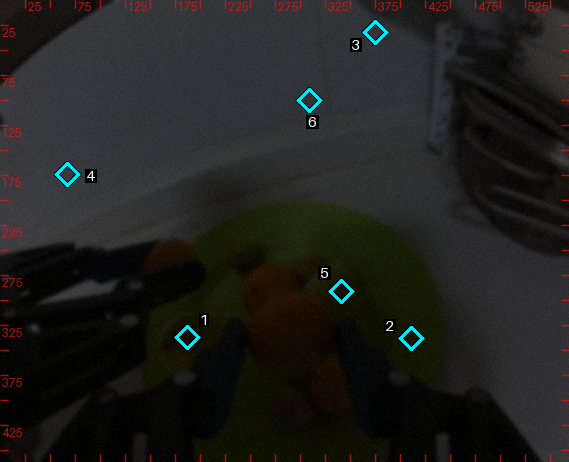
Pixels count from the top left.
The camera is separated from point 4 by 24.3 centimetres.
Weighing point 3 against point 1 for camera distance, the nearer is point 1.
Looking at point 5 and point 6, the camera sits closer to point 5.
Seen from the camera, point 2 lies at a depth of 15.6 centimetres.
